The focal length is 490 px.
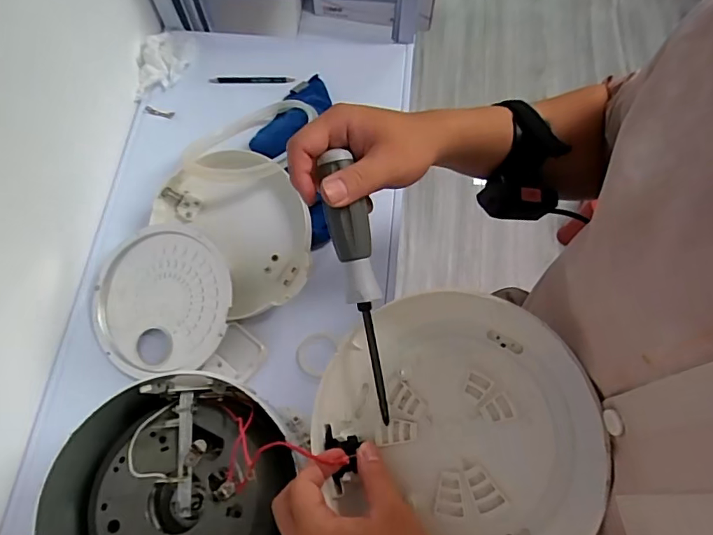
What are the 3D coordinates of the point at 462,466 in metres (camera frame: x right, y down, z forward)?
(0.077, 0.144, 0.354)

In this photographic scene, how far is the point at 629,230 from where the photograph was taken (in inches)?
10.76

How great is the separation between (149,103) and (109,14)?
138 mm

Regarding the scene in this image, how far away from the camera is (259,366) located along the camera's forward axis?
0.59 m

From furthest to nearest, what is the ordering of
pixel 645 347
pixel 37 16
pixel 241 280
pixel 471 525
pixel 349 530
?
pixel 37 16 → pixel 241 280 → pixel 471 525 → pixel 349 530 → pixel 645 347

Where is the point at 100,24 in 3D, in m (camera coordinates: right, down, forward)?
(-0.387, -0.366, 0.741)

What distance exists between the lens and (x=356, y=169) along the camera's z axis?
1.130 ft

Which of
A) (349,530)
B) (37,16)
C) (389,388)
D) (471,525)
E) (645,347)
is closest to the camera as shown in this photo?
(645,347)

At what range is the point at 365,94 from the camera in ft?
2.75

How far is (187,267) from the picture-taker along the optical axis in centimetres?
60.0

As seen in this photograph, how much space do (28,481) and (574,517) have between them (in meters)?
0.58

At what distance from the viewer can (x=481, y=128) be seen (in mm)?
412

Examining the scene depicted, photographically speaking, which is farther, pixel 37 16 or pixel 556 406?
pixel 37 16

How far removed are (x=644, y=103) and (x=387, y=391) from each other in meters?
0.27

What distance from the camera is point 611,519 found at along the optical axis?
0.29m

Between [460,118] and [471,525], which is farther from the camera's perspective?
[460,118]

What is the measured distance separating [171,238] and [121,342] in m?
0.14

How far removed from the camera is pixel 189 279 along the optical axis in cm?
59.9

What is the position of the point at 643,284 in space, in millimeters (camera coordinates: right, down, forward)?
(153, 9, 261)

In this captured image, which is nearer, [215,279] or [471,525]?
[471,525]

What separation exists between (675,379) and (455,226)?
1521mm

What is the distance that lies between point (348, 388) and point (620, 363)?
0.695ft

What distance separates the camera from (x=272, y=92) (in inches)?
30.48
